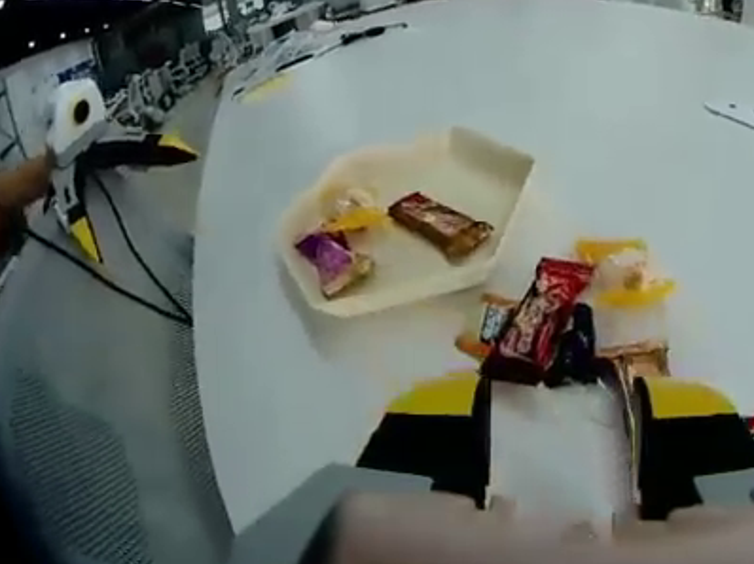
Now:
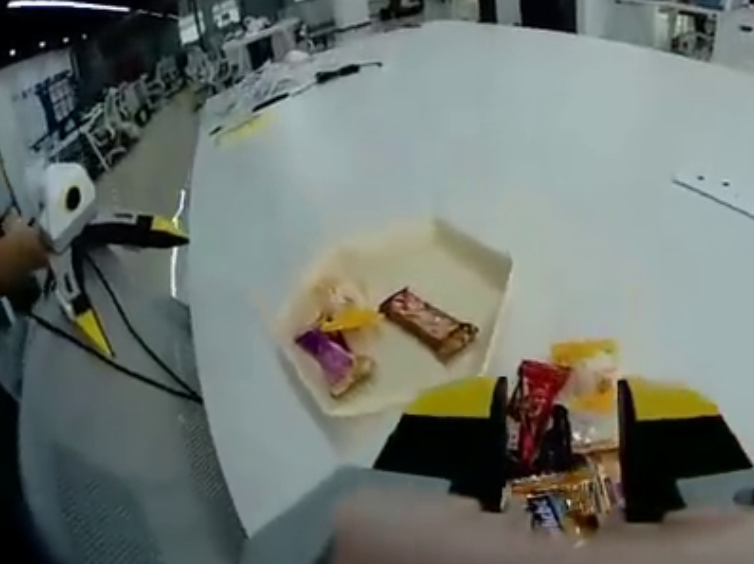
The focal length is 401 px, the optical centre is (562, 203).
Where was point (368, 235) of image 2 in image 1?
[383, 147]
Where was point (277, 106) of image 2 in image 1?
[300, 66]
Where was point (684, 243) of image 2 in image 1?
[718, 158]
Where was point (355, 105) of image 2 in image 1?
[378, 59]
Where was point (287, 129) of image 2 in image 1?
[308, 84]
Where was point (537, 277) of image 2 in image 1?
[560, 184]
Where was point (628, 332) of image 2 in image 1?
[659, 234]
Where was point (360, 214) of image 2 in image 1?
[378, 139]
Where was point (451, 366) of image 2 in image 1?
[460, 264]
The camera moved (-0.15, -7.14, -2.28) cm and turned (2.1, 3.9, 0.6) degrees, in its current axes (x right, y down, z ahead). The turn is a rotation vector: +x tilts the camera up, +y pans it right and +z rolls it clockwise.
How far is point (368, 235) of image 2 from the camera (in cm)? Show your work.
In image 1: (383, 147)
Lens distortion: too large to triangulate
Depth: about 36.5 cm
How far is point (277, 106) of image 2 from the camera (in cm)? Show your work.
In image 1: (300, 66)
Lens distortion: too large to triangulate
Depth: about 83.7 cm
